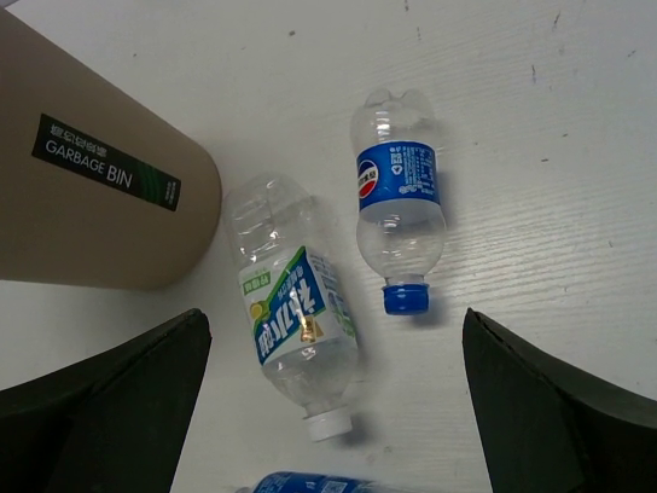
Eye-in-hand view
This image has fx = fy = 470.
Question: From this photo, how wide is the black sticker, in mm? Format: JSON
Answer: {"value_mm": 27}

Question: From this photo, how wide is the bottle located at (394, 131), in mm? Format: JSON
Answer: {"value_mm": 53}

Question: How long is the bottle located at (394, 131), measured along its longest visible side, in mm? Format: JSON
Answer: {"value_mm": 151}

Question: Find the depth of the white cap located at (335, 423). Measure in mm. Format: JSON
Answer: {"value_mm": 315}

